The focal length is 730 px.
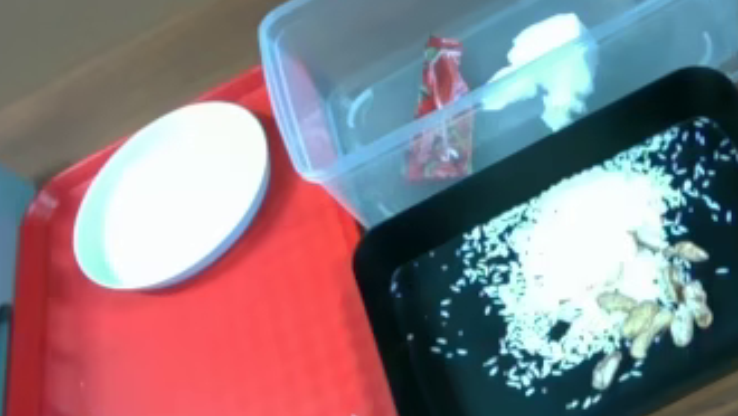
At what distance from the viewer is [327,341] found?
499mm

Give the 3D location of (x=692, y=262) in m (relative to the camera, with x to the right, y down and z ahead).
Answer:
(0.192, 0.033, 0.409)

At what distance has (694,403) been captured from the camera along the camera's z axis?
37.0 cm

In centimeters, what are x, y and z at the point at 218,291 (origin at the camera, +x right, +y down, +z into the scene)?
(-11.0, 6.3, 56.7)

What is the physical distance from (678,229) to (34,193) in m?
0.588

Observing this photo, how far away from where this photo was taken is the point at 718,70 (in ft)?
1.393

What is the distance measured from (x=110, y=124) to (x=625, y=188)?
0.518 metres

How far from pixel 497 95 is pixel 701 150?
5.57 inches

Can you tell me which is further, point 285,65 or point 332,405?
point 285,65

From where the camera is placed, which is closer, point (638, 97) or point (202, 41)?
point (638, 97)

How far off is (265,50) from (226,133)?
0.402ft

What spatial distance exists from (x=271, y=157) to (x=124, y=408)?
0.219 metres

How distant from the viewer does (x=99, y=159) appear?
71.3 centimetres

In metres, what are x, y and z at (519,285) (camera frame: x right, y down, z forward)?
(0.096, 0.049, 0.454)

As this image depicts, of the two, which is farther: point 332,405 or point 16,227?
point 16,227

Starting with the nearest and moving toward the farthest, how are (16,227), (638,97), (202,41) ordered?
(638,97)
(16,227)
(202,41)

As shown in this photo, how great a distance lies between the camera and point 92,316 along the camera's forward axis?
612mm

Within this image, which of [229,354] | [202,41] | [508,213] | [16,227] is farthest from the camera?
[202,41]

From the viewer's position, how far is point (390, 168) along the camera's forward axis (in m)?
0.460

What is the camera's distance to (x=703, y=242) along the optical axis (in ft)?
1.356

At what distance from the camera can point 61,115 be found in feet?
2.636

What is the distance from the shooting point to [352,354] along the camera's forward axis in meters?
0.484

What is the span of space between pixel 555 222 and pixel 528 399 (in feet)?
0.387
